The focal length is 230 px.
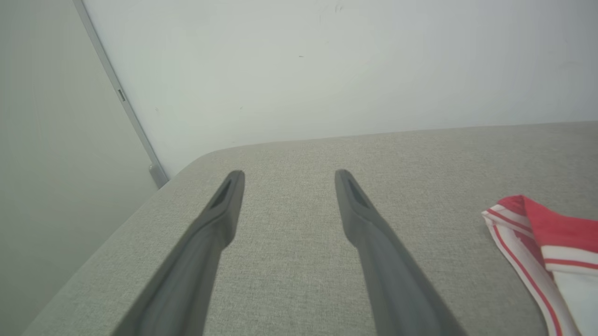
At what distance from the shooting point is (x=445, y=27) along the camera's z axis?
525 mm

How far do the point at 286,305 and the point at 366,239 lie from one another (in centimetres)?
17.0

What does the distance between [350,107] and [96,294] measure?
0.637 meters

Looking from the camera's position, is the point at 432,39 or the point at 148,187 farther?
the point at 148,187

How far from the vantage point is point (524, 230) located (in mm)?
201

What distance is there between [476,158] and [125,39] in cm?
94.0

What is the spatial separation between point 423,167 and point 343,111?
14.48 inches

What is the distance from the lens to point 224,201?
0.283 feet

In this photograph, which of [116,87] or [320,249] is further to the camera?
[116,87]

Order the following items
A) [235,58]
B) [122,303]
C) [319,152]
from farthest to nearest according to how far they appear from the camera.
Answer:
[235,58]
[319,152]
[122,303]

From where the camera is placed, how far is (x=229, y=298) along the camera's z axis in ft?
0.712

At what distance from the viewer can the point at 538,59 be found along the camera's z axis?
20.46 inches

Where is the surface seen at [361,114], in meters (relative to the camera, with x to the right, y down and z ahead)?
(0.179, -0.133, 0.659)

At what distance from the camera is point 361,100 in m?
0.640

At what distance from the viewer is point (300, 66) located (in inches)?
24.67

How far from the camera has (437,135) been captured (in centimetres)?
42.3

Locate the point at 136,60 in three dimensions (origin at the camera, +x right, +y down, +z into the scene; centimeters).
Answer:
(-51.6, -31.6, 70.3)

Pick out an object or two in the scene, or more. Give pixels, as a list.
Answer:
- garment (537, 242)
